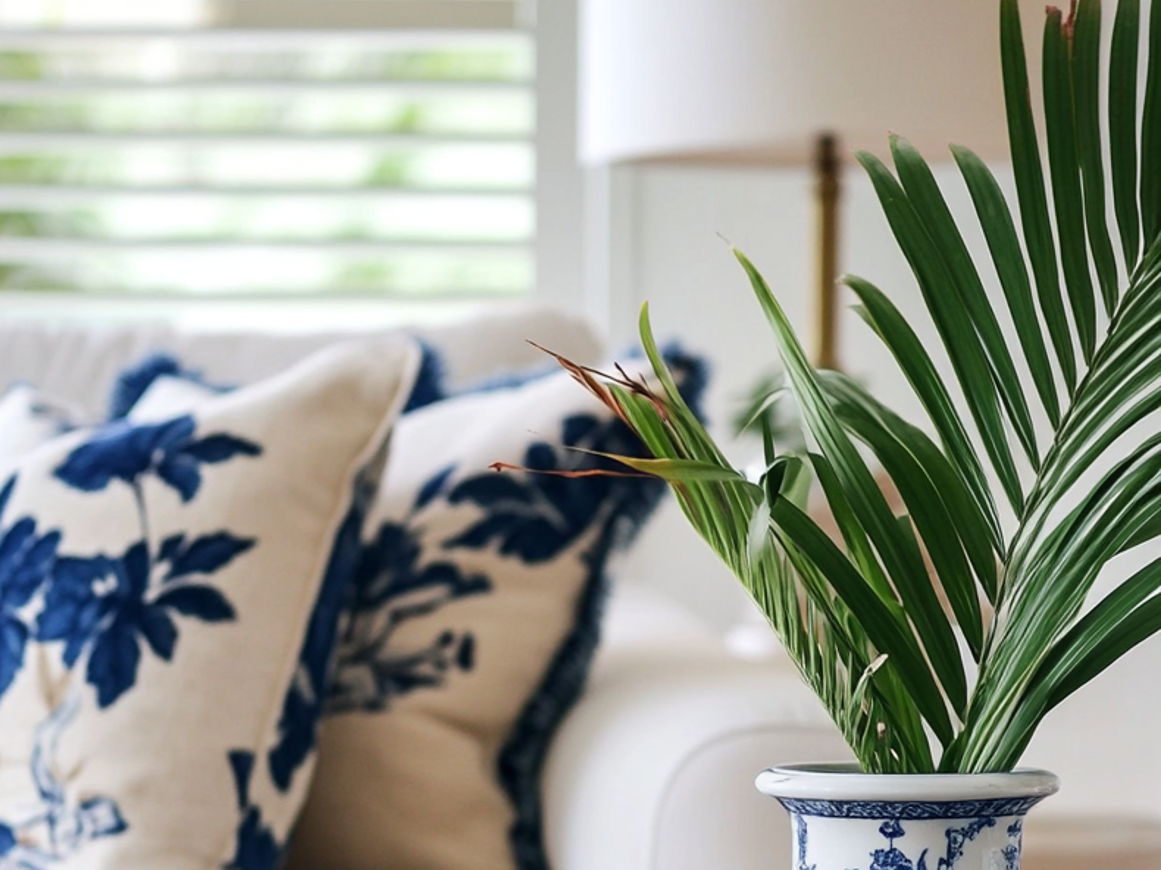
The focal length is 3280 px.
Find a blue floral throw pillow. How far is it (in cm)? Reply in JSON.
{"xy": [466, 653], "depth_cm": 272.9}
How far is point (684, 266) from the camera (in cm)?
419.9
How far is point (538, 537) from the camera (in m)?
2.730
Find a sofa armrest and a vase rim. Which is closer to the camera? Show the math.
Sofa armrest: pixel (678, 803), depth ≈ 240.4 cm
Vase rim: pixel (901, 786), depth ≈ 165.1 cm
Depths: 165.1 < 240.4
Closer: vase rim
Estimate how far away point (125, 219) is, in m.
4.189
